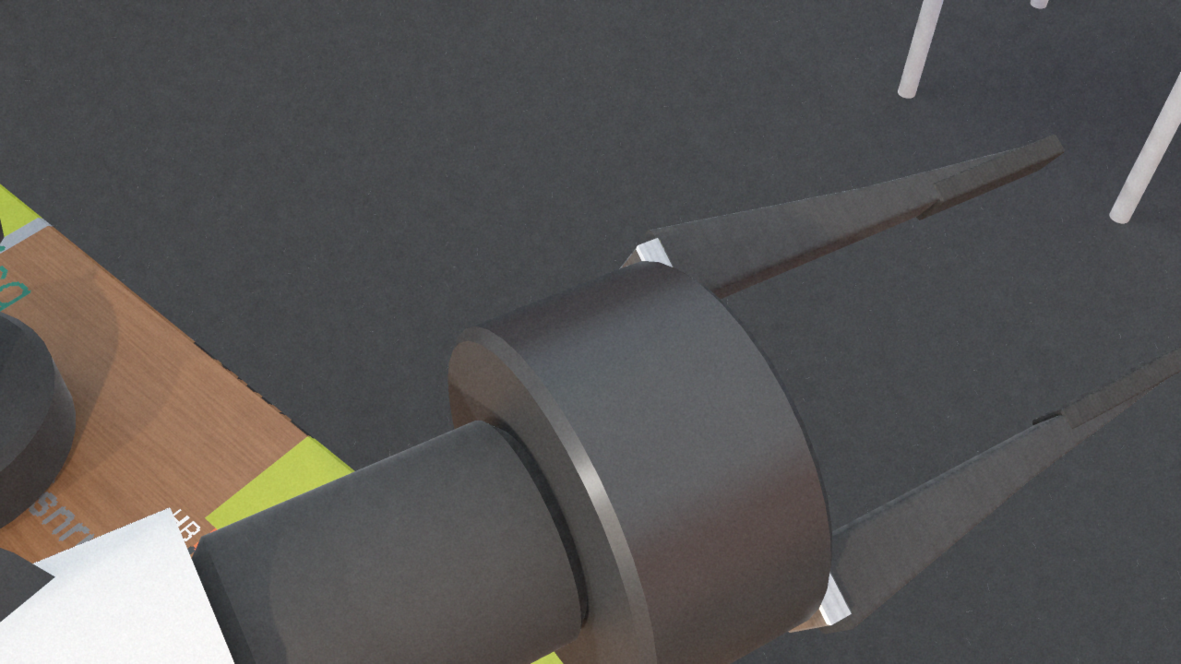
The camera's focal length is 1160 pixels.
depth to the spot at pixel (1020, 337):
1.52 meters
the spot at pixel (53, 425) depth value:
0.45 meters
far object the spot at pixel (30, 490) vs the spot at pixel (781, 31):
the spot at pixel (781, 31)
